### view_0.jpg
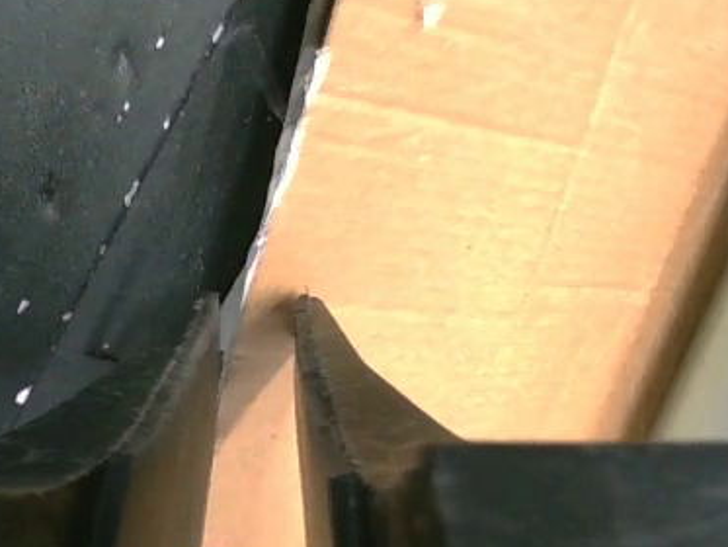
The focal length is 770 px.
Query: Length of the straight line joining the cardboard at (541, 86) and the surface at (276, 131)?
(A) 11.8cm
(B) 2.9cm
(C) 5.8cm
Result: C
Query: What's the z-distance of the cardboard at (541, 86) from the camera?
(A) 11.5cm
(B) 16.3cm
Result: B
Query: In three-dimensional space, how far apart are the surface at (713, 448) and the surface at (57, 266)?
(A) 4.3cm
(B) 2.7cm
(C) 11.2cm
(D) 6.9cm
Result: C
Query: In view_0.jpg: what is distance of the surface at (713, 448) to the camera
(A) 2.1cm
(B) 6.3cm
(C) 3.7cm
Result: C
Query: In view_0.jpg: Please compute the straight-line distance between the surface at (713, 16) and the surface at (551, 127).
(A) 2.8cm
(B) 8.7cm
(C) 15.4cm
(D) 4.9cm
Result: D
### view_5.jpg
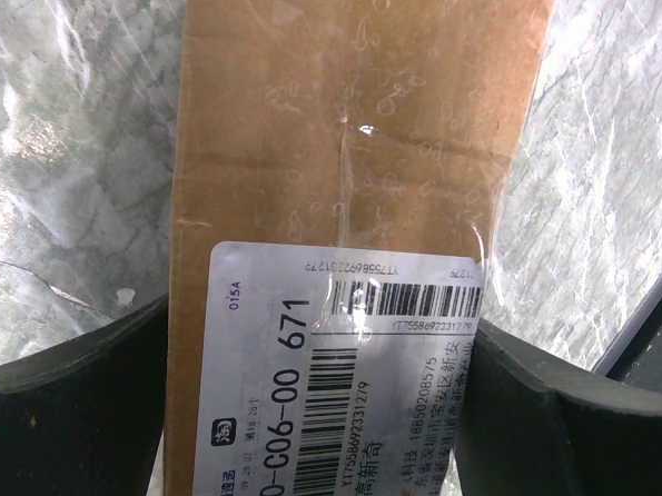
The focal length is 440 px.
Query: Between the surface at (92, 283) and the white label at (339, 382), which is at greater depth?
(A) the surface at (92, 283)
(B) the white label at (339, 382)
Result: A
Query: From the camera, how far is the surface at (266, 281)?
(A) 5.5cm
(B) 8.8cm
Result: B
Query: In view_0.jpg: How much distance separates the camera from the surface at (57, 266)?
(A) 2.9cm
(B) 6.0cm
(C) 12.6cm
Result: C
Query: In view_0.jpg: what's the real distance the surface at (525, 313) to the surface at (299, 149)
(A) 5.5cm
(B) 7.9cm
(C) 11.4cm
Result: B
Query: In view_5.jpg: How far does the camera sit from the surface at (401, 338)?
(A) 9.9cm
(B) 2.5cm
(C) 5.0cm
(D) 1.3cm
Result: A
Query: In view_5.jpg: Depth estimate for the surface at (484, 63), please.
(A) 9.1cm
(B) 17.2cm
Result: A
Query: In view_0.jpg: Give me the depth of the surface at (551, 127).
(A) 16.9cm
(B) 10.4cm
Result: A
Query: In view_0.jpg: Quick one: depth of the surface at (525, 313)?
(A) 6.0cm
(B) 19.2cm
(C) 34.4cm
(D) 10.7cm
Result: B
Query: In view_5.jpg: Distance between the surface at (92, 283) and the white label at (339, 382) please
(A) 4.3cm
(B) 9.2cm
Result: B
